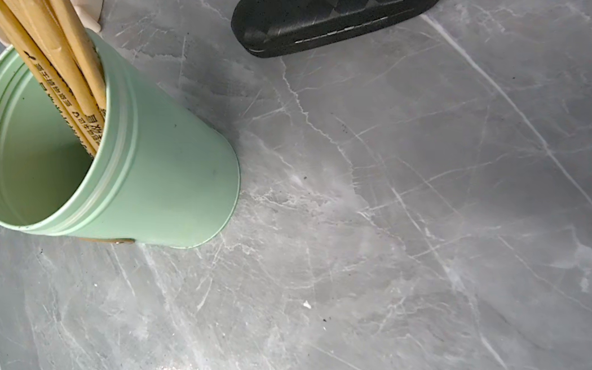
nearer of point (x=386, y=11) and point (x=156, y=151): point (x=156, y=151)
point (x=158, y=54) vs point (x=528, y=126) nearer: point (x=528, y=126)
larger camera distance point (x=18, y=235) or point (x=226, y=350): point (x=18, y=235)
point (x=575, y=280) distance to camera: 25.5 cm
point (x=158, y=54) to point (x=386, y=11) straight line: 21.4 cm
